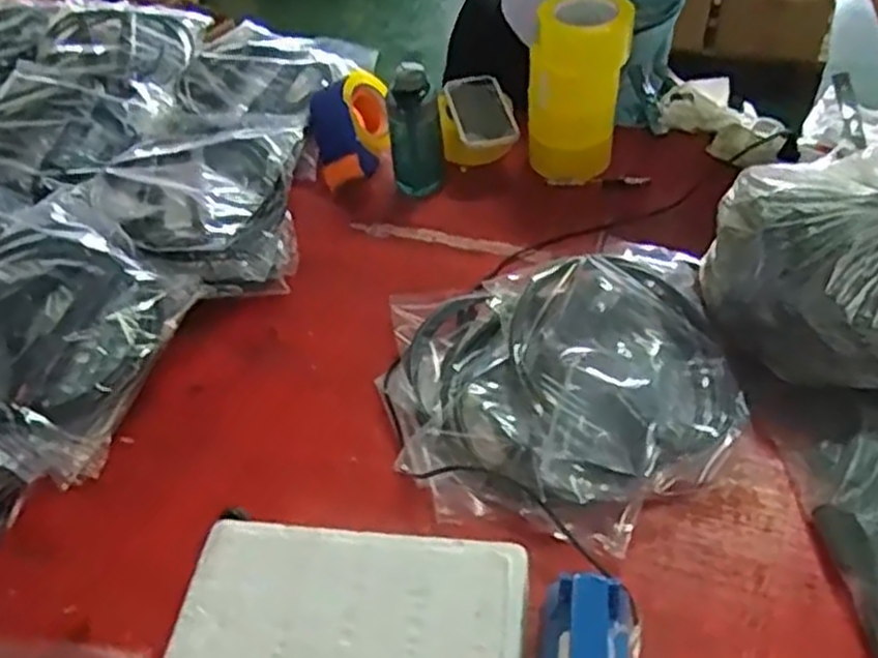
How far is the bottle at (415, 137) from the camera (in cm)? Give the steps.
Endpoints: (407, 61), (421, 197)
True span ≈ 18.9 cm
Apparent span = √((421 - 407)² + (197 - 61)²) = 137 px
Focal length ≈ 810 px
Distance = focal length · true span / apparent span = 810 · 18.9 / 137 = 111.7 cm
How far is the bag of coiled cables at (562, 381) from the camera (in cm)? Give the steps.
Endpoints: (380, 397), (744, 397)
True span ≈ 37.7 cm
Apparent span = 744 - 380 = 364 px
Distance = focal length · true span / apparent span = 810 · 37.7 / 364 = 83.9 cm
